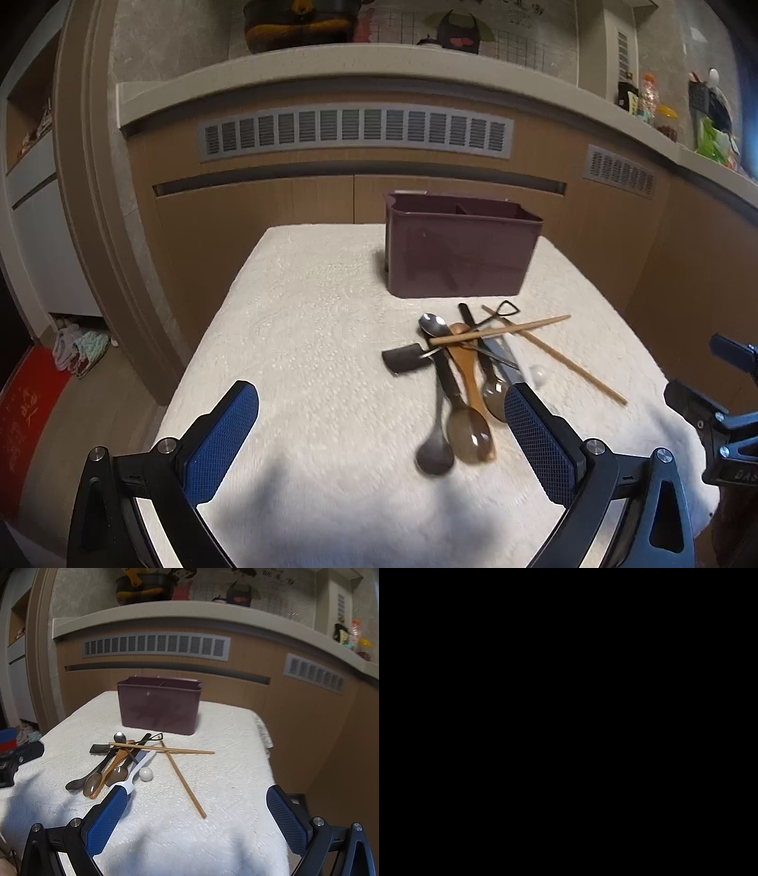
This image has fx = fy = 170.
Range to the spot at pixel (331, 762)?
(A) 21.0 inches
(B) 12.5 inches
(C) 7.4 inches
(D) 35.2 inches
A
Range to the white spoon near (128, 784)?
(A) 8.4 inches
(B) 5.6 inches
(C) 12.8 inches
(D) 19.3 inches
A
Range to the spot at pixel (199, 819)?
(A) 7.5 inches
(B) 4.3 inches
A
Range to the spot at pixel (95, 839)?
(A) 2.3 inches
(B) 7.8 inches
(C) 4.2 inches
A
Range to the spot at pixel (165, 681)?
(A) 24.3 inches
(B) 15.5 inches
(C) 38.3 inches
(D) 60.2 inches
B
